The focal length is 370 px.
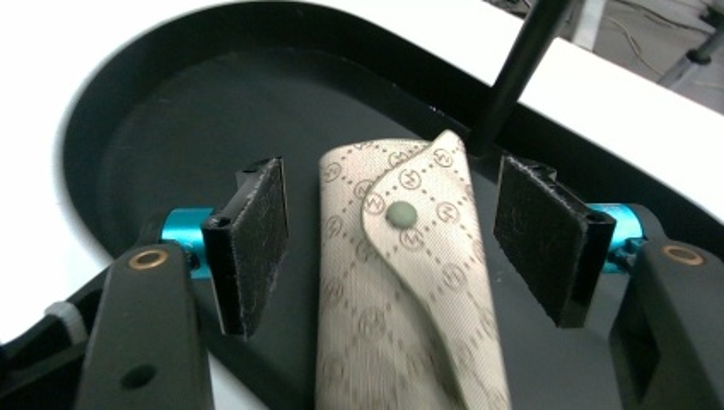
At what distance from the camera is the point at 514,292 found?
0.495ft

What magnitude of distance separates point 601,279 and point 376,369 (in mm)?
110

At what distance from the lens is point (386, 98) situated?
19.5cm

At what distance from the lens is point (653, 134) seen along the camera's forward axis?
0.709ft

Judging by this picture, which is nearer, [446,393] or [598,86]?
[446,393]

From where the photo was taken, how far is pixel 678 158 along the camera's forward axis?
0.21m

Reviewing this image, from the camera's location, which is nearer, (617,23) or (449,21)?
(449,21)

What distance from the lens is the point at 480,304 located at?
4.66 inches

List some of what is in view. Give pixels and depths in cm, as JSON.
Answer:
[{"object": "pouch", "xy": [402, 282], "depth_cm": 11.7}]

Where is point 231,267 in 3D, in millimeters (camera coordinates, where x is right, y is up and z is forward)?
(-25, -12, 72)

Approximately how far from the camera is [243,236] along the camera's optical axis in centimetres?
7.5

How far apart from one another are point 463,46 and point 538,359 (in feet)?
0.60

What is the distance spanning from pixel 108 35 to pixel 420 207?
0.21m

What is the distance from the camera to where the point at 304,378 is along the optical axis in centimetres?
12.9

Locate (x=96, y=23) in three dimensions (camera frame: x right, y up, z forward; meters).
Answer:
(-0.153, 0.105, 0.213)

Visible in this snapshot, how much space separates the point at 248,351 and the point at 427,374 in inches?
2.52

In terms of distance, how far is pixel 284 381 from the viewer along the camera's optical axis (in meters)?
0.13

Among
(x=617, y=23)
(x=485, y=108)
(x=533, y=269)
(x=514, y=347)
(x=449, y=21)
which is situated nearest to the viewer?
(x=533, y=269)
